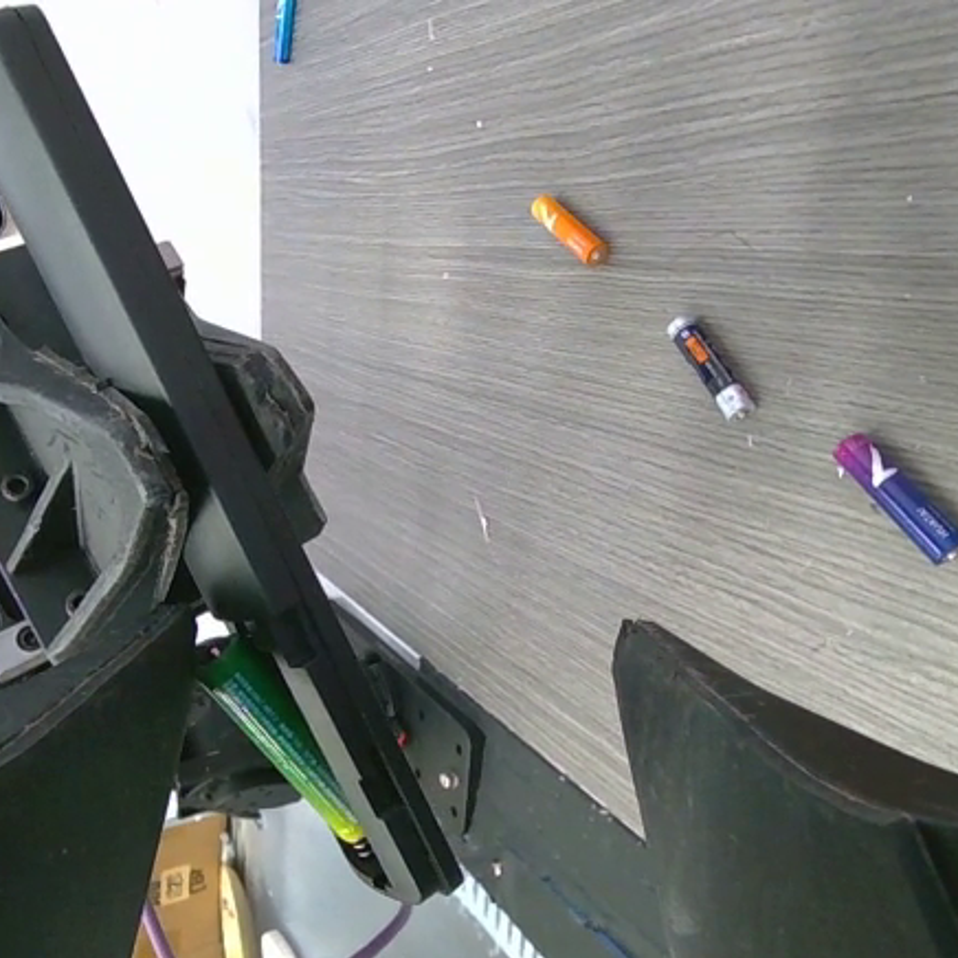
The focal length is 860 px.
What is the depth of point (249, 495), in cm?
12.7
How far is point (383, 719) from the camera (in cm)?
13.6
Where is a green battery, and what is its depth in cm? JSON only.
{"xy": [242, 680], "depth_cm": 14.5}
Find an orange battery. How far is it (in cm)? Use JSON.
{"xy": [587, 247], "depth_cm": 33.1}
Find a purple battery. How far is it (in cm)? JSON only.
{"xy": [862, 460], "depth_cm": 24.3}
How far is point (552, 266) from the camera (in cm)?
36.3
